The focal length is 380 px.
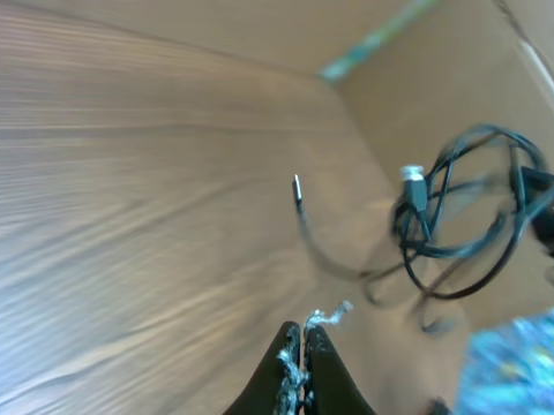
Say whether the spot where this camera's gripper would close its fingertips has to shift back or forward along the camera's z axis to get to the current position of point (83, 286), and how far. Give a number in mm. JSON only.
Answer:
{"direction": "forward", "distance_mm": 241}

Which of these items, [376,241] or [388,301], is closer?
[388,301]

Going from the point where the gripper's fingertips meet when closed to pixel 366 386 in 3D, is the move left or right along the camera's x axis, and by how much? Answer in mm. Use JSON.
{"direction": "right", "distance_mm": 125}

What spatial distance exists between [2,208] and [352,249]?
0.536 metres

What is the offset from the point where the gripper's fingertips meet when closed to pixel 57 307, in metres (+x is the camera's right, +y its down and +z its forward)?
(-0.183, 0.047, 0.220)

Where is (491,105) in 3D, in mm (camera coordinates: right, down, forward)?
(515, -246, 860)

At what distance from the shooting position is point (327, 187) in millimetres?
747

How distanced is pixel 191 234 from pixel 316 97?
0.612m

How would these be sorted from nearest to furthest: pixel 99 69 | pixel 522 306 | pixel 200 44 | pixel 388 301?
pixel 99 69 → pixel 200 44 → pixel 388 301 → pixel 522 306

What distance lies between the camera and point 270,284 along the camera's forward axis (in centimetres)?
50.2

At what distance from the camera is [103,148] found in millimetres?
418

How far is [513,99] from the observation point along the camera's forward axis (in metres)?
0.835

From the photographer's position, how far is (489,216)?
895mm

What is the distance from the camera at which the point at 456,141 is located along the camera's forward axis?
0.914 meters

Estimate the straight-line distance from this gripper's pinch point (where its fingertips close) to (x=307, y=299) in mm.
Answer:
460

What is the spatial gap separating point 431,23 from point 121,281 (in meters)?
0.926

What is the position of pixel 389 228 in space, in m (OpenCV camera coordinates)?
(0.270, 0.051, 0.879)

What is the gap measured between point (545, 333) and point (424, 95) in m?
0.689

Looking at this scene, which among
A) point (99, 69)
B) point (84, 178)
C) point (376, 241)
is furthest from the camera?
point (376, 241)

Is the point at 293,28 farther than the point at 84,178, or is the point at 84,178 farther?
the point at 293,28

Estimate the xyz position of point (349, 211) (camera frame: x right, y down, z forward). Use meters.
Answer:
(0.151, 0.008, 0.770)

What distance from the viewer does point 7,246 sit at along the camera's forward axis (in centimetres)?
31.1

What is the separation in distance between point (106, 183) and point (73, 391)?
196mm

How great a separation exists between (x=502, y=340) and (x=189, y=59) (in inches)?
39.86

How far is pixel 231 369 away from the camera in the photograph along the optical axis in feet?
1.308

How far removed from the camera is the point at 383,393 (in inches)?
22.17

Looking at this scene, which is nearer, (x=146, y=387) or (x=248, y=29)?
(x=146, y=387)
